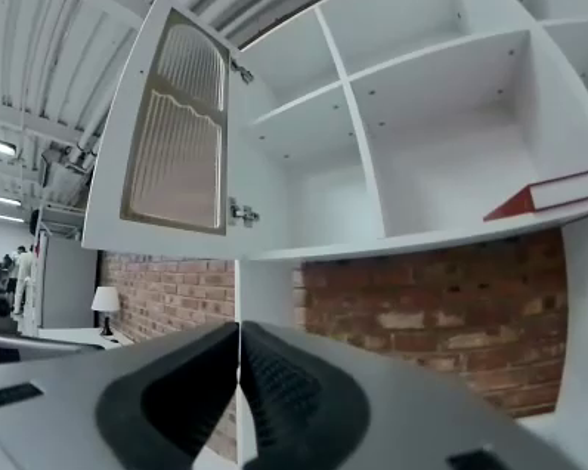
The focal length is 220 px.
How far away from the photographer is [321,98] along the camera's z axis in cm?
42.9

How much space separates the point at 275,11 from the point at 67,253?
2488 millimetres

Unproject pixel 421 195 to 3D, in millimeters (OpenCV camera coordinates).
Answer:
(317, -89, 534)

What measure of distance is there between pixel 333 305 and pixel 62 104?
9.698ft

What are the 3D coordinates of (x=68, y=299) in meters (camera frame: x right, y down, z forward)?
(-1.945, 0.650, 1.334)

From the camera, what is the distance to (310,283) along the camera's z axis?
70.4 centimetres

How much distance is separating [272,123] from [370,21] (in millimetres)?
441

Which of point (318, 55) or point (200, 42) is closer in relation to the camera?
point (200, 42)

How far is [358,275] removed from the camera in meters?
0.641

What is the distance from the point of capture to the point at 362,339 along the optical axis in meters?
0.612

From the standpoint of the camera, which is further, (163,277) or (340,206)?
(163,277)

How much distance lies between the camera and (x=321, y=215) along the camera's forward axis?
25.09 inches

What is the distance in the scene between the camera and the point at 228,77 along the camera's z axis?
19.38 inches

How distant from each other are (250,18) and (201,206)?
125.2cm

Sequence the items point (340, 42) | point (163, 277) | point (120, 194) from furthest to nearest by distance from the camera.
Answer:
point (163, 277) > point (340, 42) > point (120, 194)

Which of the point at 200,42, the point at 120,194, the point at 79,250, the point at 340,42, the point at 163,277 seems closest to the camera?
the point at 120,194

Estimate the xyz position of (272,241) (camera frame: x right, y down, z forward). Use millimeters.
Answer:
(-54, 17, 572)

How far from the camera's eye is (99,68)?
1.115 meters

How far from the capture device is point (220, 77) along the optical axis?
466mm

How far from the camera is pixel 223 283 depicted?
87.7cm

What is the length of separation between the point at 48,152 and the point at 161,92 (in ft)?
11.011

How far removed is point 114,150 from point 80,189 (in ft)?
12.949

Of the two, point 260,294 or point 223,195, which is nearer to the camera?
point 223,195
